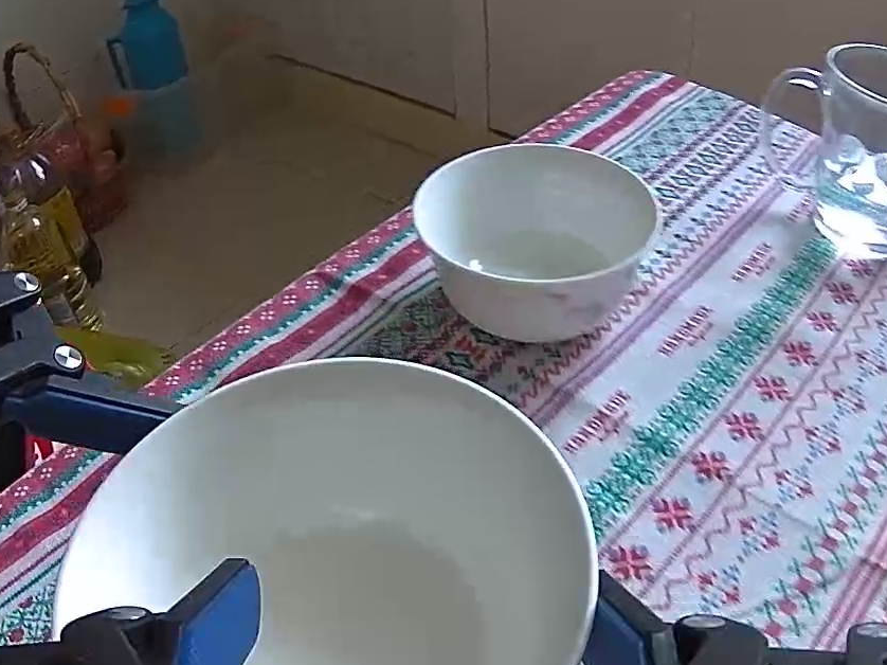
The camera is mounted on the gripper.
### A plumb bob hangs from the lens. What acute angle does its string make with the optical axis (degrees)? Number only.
48

